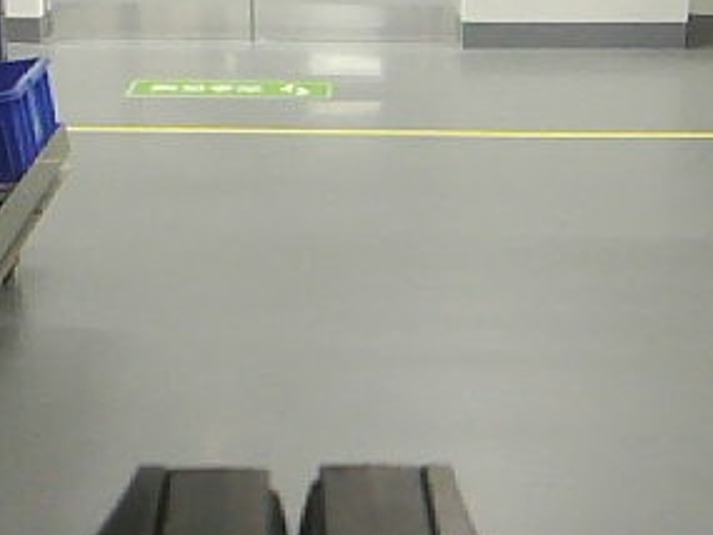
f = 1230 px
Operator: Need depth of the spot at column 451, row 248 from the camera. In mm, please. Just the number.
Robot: 2945
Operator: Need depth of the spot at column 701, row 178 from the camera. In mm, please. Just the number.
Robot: 3527
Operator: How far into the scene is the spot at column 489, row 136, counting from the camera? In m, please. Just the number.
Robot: 3.912
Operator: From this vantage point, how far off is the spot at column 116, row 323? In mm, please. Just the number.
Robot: 2475
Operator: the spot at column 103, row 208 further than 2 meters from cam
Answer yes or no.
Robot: Yes.
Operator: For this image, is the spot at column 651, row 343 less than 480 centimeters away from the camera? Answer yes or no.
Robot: Yes.
